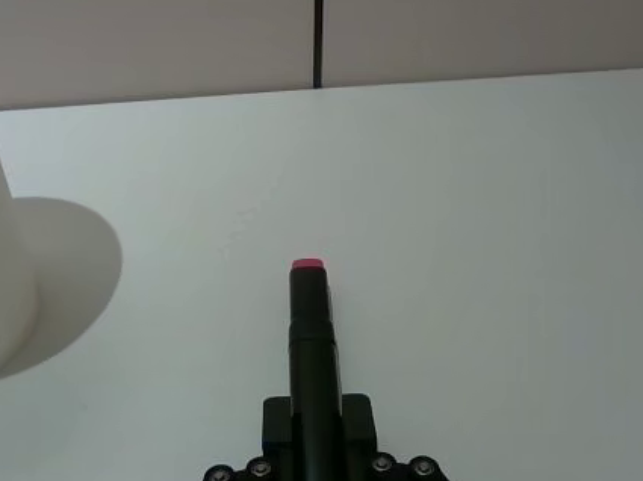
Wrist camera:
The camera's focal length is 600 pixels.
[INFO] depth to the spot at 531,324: 236 millimetres
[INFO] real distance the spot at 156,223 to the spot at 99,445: 94 millimetres
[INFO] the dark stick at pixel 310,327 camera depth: 177 millimetres
